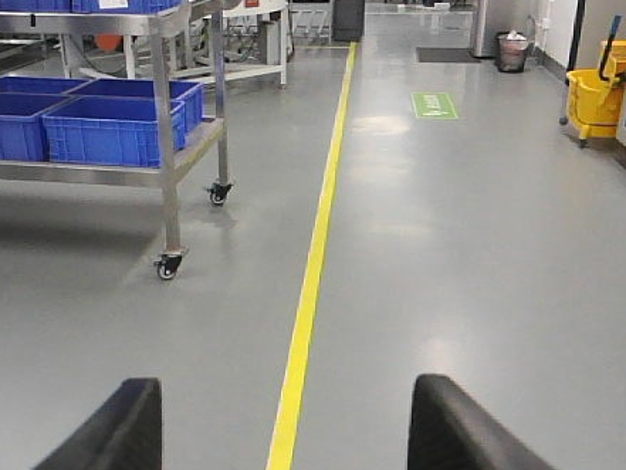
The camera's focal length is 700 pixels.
Comparing the surface at (381, 257) and the surface at (401, 435), the more distant object is the surface at (381, 257).
Comparing the surface at (41, 419) and the surface at (410, 164), the more distant object is the surface at (410, 164).
Comparing the surface at (602, 202) and the surface at (378, 149), the more distant object is the surface at (378, 149).
From the lens, the surface at (581, 205) is about 3.16 m away.
distance from the surface at (41, 419) to the surface at (381, 257) is roughly 1.35 m
Going straight from the surface at (602, 202) to the surface at (581, 205) covers 0.10 m.
The straight-line distance between the surface at (410, 164) and the surface at (401, 435) is 2.12 m.
